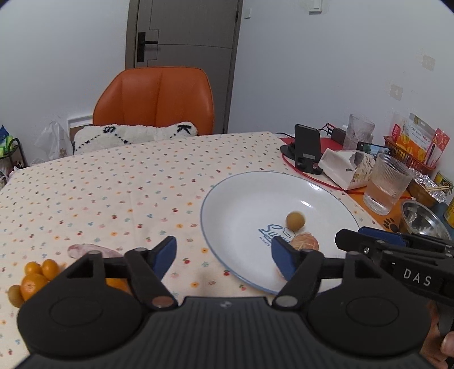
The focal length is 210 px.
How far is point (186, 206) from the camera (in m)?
0.300
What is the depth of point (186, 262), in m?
0.224
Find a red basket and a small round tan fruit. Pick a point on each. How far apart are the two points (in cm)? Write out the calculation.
Red basket: pixel (396, 153), depth ~ 51.9 cm
Small round tan fruit: pixel (295, 220), depth ~ 26.2 cm
Gap across the image ~ 49.8 cm
Depth gap = 51.9 - 26.2 = 25.7 cm
Total distance = sqrt(gap across the image**2 + depth gap**2) = sqrt(49.8**2 + 25.7**2) = 56.0 cm
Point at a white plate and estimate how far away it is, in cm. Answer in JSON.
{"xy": [245, 210], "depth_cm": 29.0}
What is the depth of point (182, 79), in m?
0.684
